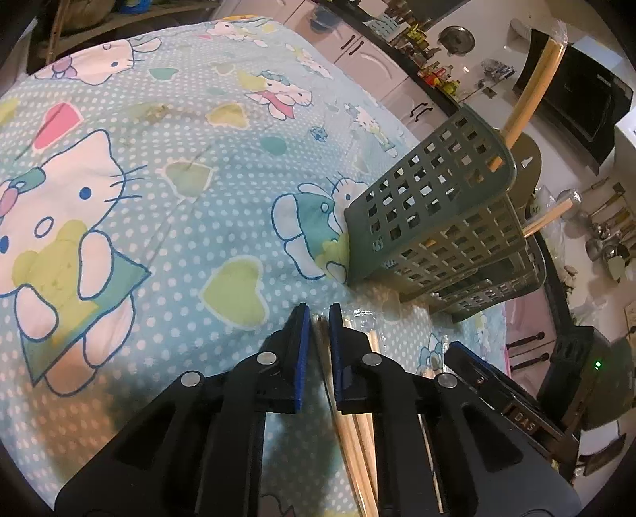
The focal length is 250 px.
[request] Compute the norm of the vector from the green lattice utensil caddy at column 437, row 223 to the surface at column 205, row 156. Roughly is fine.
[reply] approximately 13cm
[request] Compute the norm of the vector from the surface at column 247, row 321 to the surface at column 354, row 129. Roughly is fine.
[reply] approximately 27cm
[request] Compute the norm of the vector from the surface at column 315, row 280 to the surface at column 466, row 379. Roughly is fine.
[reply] approximately 15cm
